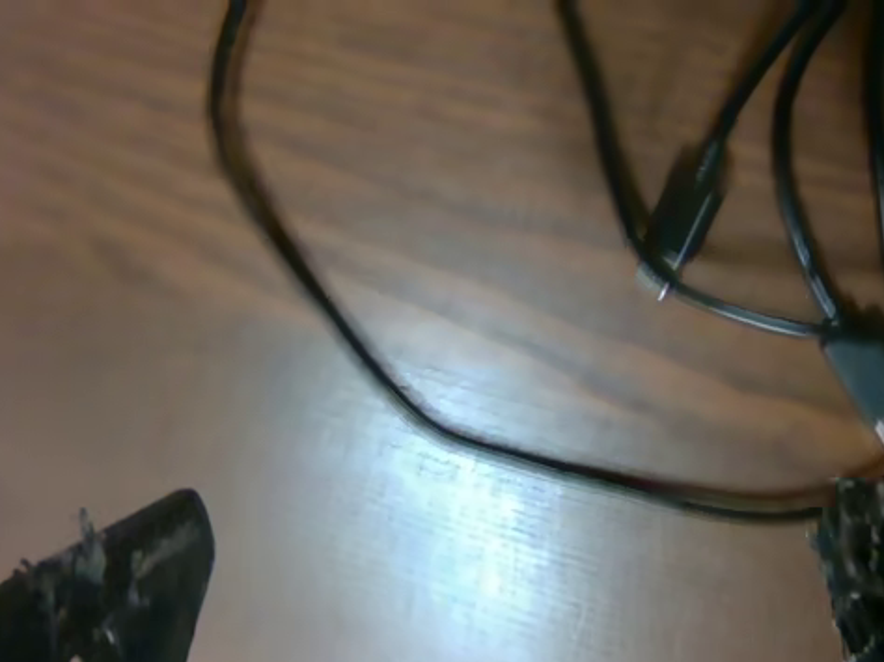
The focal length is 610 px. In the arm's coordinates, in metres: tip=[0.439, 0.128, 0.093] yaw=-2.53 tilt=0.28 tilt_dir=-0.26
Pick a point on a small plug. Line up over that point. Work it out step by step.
Small plug: at (690, 196)
Where the gripper would land: (563, 375)
Offset right in the image ≈ 0.035 m
Offset up in the image ≈ 0.056 m
Image right, in the arm's axes = (cos(yaw), sin(yaw)) = (cos(-2.53), sin(-2.53)) = (-0.819, -0.574)
Image up, in the arm's axes = (-sin(yaw), cos(yaw)) = (0.574, -0.819)
Move = offset right × image right + offset up × image up = 0.035 × (-0.819, -0.574) + 0.056 × (0.574, -0.819) = (0.003, -0.066) m
Goal = tip + move = (0.439, 0.128) + (0.003, -0.066) = (0.442, 0.062) m
Length of the move = √(0.003² + (-0.066)²) = 0.066 m
Lined up to begin with (within 0.02 m)? 0.066 ≥ 0.02, so no
